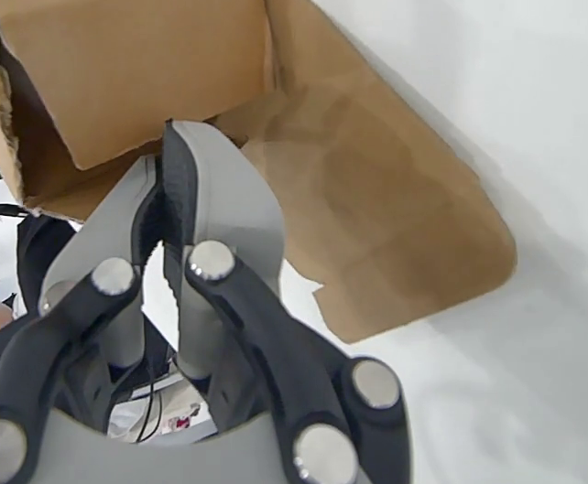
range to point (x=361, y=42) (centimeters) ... 11.1
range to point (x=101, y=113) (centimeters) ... 9.9
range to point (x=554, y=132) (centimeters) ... 9.6
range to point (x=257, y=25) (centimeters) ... 12.2
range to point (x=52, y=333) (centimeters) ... 6.9
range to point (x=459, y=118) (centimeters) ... 10.7
